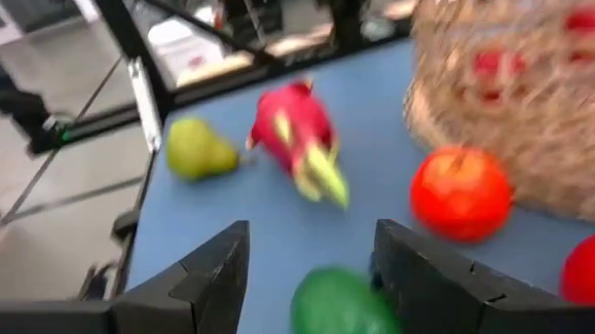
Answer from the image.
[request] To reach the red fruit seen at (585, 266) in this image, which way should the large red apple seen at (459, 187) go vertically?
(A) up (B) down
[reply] B
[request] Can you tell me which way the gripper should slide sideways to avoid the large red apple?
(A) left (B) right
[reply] A
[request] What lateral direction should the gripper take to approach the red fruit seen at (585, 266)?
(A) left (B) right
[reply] B
